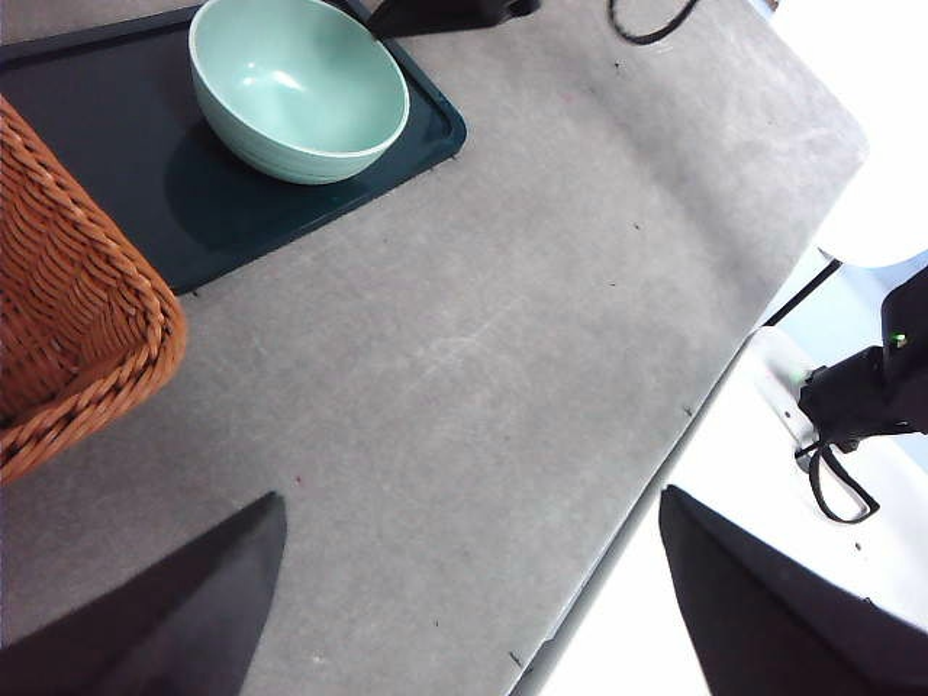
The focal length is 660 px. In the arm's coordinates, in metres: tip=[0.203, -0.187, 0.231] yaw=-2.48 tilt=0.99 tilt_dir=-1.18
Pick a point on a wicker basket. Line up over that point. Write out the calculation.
Wicker basket: pixel (92, 322)
Spot straight below the gripper: (288, 665)
Error right in the picture ≈ -0.108 m
Error up in the picture ≈ 0.120 m
Picture right, in the arm's axes = (cos(yaw), sin(yaw)) = (cos(-2.48), sin(-2.48)) = (-0.789, -0.614)
Picture up, in the arm's axes = (-sin(yaw), cos(yaw)) = (0.614, -0.789)
Move = error right × picture right + error up × picture up = -0.108 × (-0.789, -0.614) + 0.120 × (0.614, -0.789) = (0.159, -0.028) m
Goal = tip + move = (0.203, -0.187) + (0.159, -0.028) = (0.362, -0.215) m
Distance to move = √(0.159² + (-0.028)²) = 0.161 m
Lined up before the move (within 0.02 m)? 0.161 ≥ 0.02, so no
